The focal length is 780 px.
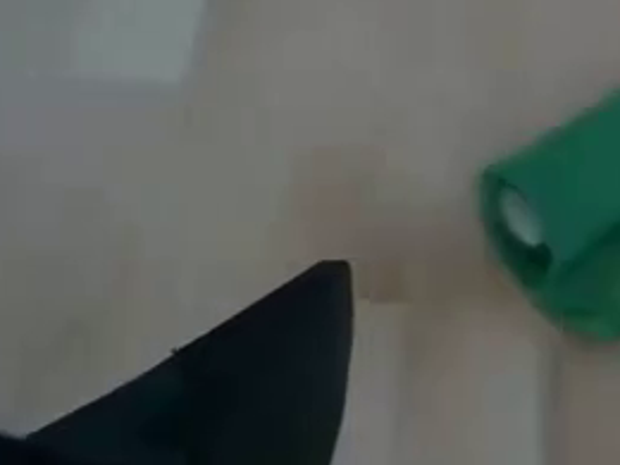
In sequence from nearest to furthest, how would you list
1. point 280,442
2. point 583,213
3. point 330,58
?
point 280,442 → point 583,213 → point 330,58

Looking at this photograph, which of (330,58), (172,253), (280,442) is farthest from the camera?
(330,58)

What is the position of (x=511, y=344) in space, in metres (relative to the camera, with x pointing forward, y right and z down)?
(0.239, 0.063, 0.035)

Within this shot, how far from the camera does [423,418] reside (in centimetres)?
23.1

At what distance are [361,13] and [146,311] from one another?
0.451 ft

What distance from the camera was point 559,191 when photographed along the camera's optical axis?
0.747ft

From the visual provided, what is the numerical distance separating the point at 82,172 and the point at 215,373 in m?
0.212

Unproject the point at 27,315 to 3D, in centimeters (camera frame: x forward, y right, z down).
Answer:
(25.3, -8.2, 2.4)

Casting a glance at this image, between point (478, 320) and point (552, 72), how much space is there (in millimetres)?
105

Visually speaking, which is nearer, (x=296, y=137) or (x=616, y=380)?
(x=616, y=380)

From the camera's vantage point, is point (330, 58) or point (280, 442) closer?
point (280, 442)

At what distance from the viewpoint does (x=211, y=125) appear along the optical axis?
28.0cm

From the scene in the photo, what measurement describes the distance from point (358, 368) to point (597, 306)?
0.075 m

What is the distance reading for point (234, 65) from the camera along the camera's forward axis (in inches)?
11.46

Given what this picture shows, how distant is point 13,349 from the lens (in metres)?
0.249

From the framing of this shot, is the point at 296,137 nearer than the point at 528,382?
No

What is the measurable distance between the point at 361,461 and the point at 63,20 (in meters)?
0.195

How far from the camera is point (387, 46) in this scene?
292 millimetres

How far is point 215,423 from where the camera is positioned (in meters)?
0.066

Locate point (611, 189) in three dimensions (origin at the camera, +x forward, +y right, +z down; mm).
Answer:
(228, 93, -13)

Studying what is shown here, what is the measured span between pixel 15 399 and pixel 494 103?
0.591 feet

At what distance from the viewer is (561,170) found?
230mm

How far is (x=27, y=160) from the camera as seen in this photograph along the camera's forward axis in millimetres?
277
